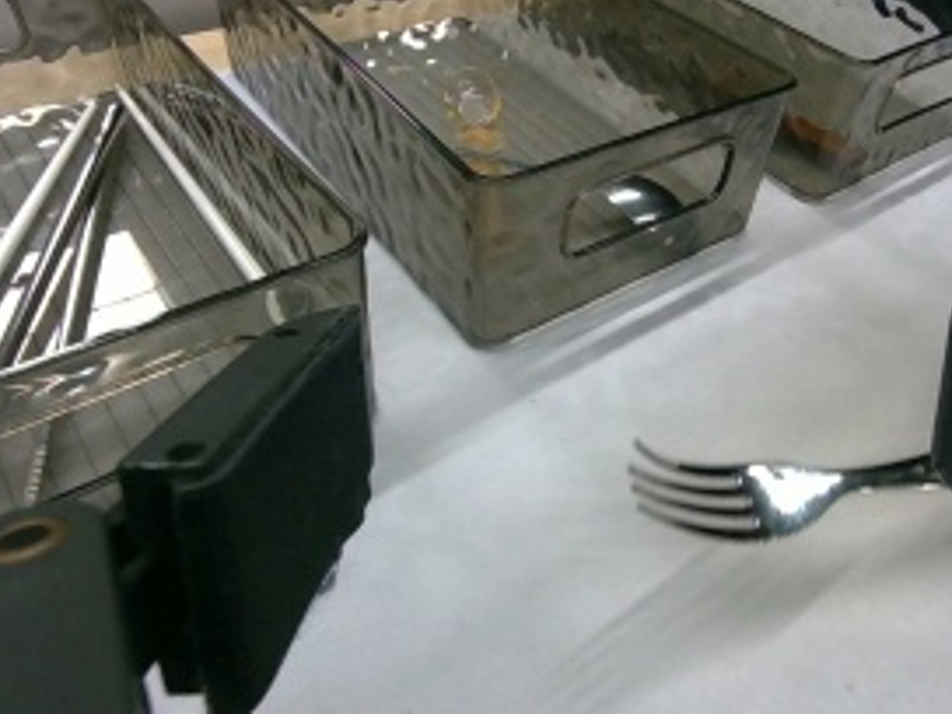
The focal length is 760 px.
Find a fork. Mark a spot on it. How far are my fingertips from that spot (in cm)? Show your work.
Where the fingertips would meet: at (664, 338), depth ≈ 11.2 cm
Fork: at (747, 502), depth ≈ 24.0 cm
Ahead = object depth − fingertip depth = 24.0 − 11.2 = 12.8 cm
Right of the fingertips ≈ 3.9 cm
Down from the fingertips ≈ 6.0 cm
Distance = √(ahead² + right² + down²) = √(12.8² + 3.9² + 6.0²) = 14.7 cm
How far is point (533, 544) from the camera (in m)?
0.23
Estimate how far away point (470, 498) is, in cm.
23.4
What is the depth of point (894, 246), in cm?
36.0
